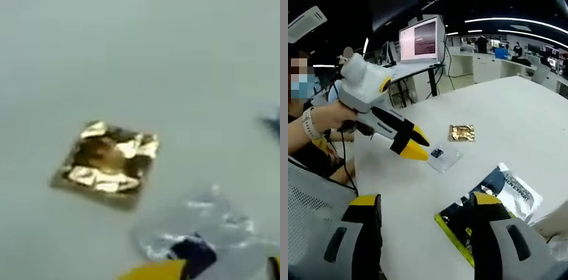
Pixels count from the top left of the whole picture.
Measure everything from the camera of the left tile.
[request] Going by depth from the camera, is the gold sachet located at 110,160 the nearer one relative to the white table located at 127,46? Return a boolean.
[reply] True
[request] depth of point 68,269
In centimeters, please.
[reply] 15.3 cm.
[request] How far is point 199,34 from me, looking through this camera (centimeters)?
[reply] 33.9 cm.
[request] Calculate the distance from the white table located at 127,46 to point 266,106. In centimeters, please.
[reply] 17.3 cm.
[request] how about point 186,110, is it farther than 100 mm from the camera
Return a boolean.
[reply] True
